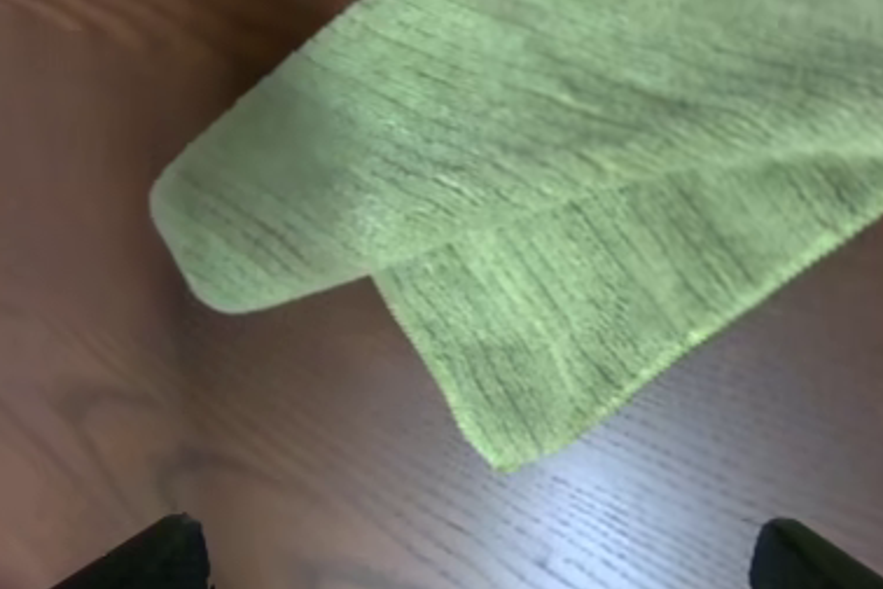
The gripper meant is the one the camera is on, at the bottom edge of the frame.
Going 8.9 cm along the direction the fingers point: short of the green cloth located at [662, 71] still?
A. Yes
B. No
A.
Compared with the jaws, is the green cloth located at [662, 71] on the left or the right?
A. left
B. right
B.
